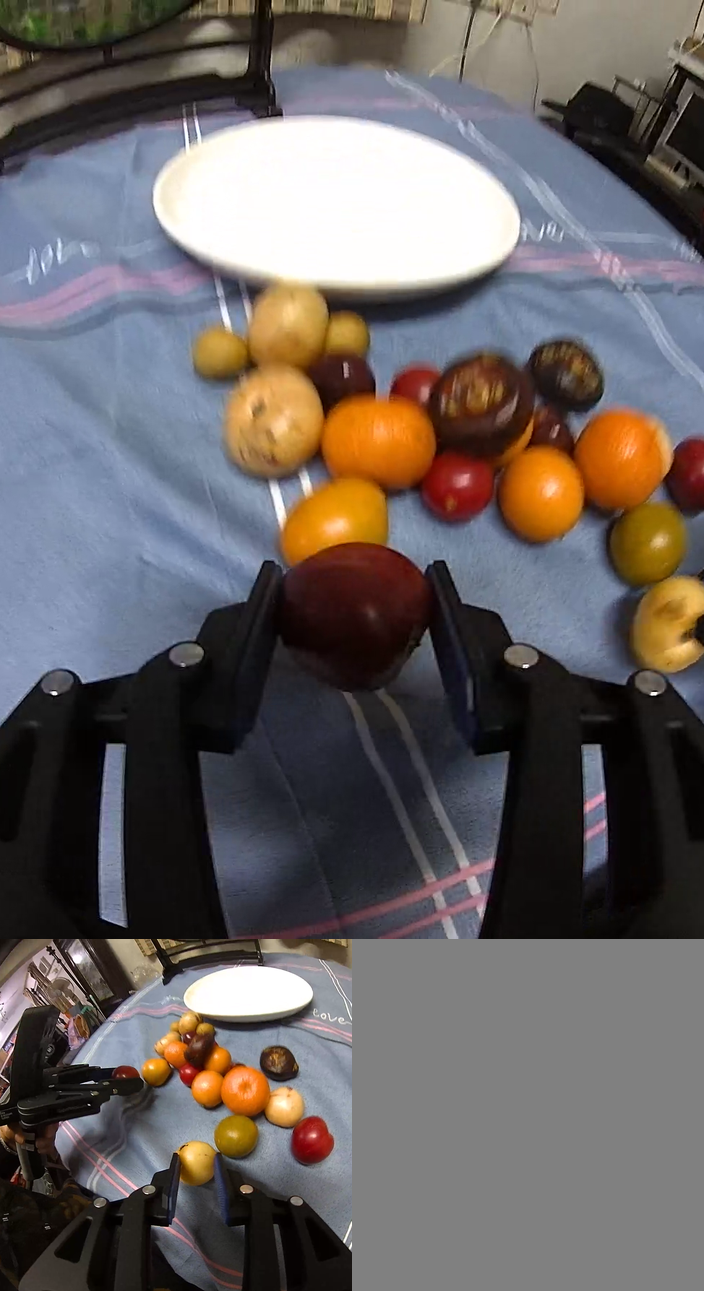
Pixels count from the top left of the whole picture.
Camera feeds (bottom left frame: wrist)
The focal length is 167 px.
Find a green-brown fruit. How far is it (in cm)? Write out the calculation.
Position in the image: (235, 1135)
Endpoints: (213, 1134), (258, 1139)
Size in the image = sqrt((258 - 213)^2 + (1139 - 1134)^2) = 45 px
Real size: about 3.9 cm
Distance = focal length * real size / size in the image = 167 * 3.9 / 45 = 14.5 cm
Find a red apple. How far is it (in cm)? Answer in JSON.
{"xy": [311, 1139], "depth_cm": 10.8}
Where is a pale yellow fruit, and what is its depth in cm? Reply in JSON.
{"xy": [196, 1162], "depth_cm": 12.8}
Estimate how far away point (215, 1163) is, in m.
0.111
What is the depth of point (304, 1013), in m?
0.201
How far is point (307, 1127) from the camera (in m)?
0.114
